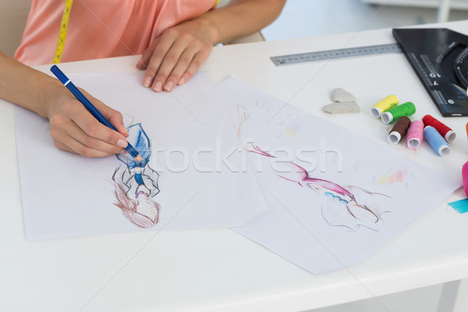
1. How far is the blue pencil from where the picture was taken? [inches] Format: JSON
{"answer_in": 42}
2. What depth would a depth sensor at the camera report for the blue thread spool located at <398, 112>? [inches] Format: JSON
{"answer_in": 44}
3. depth from camera for the spot at <251, 175>
[inches] Format: JSON
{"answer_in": 40}
4. what is distance of the spot at <325, 239> to the camera
[inches] Format: JSON
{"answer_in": 37}
5. How far away from the viewer does the spot at <122, 234> sit? [inches] Format: JSON
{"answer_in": 37}
